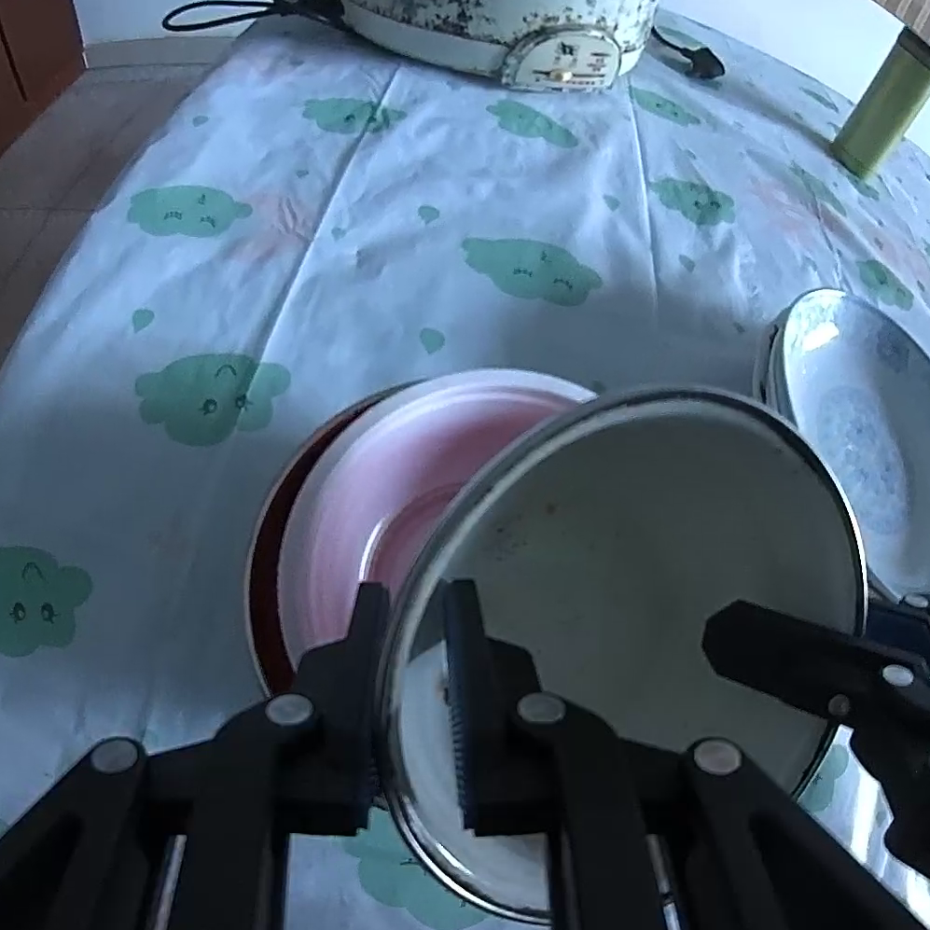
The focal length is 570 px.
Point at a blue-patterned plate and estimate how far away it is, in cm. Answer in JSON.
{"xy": [854, 384], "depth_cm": 24.1}
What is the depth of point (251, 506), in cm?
20.9
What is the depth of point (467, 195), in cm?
29.3
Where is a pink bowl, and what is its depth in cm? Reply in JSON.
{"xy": [388, 477], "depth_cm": 14.2}
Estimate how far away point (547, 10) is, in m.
0.287
